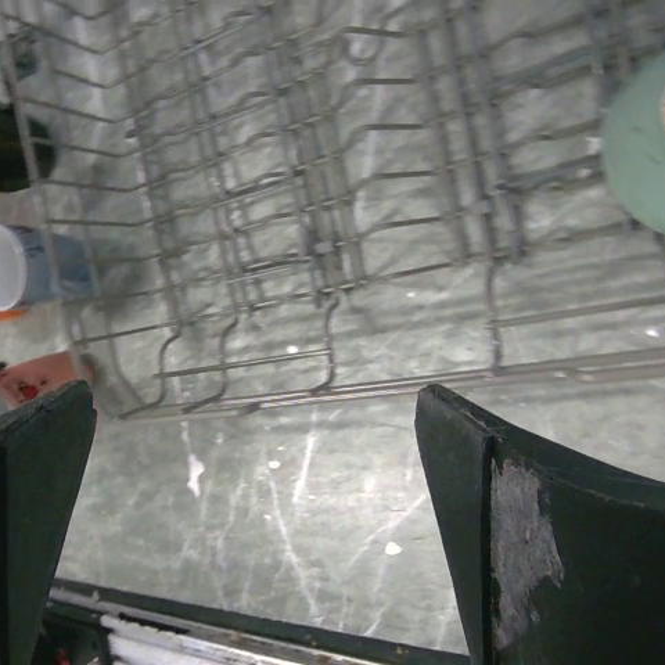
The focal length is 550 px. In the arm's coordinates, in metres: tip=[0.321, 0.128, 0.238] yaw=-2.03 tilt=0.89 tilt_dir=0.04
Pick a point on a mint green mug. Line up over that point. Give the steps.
Mint green mug: pixel (657, 118)
Going straight down, the gripper lands at: (454, 314)
Gap right in the image ≈ 0.094 m
Gap up in the image ≈ 0.094 m
Image right, in the arm's axes = (cos(yaw), sin(yaw)) = (cos(-2.03), sin(-2.03)) = (-0.443, -0.896)
Image up, in the arm's axes = (-sin(yaw), cos(yaw)) = (0.896, -0.443)
Move = gap right × image right + gap up × image up = 0.094 × (-0.443, -0.896) + 0.094 × (0.896, -0.443) = (0.043, -0.126) m
New position = tip + move = (0.321, 0.128) + (0.043, -0.126) = (0.364, 0.002) m
Length of the move = √(0.043² + (-0.126)²) = 0.133 m
Already lined up (within 0.02 m)? 0.133 ≥ 0.02, so no
